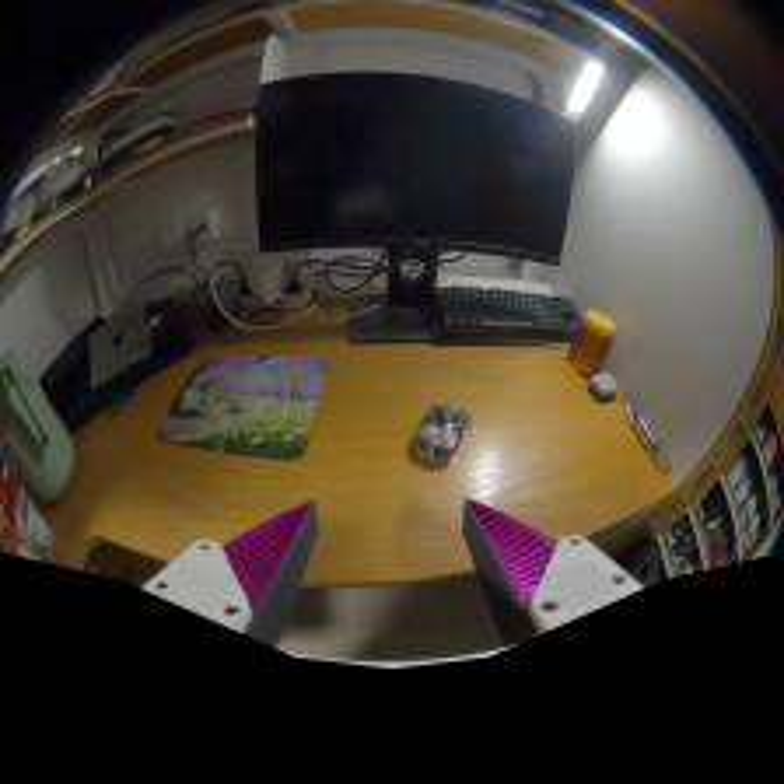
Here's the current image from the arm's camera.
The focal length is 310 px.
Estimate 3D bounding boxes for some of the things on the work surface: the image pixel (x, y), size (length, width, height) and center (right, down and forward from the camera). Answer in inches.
computer mouse: [439, 435]; [3.2, 2.2, 1.3]; [2.5, 2.2, 15.7] in

